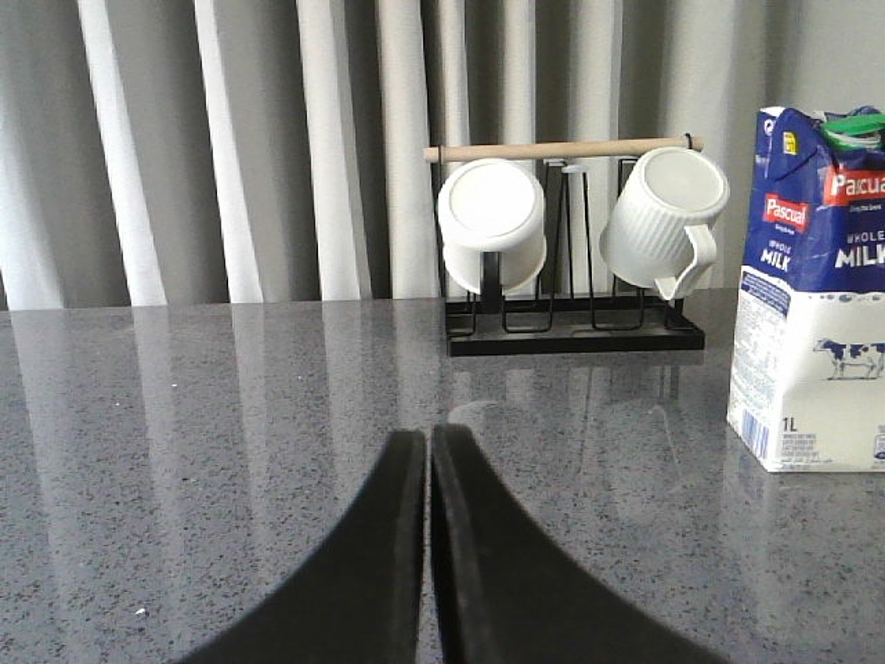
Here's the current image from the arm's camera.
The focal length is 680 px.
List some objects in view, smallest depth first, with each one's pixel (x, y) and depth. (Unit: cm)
- blue white milk carton: [808, 382]; 37.0 cm
- white mug: [484, 205]; 53.7 cm
- white mug: [657, 234]; 53.8 cm
- black dish rack: [555, 318]; 66.2 cm
- white curtain: [152, 151]; 74.8 cm

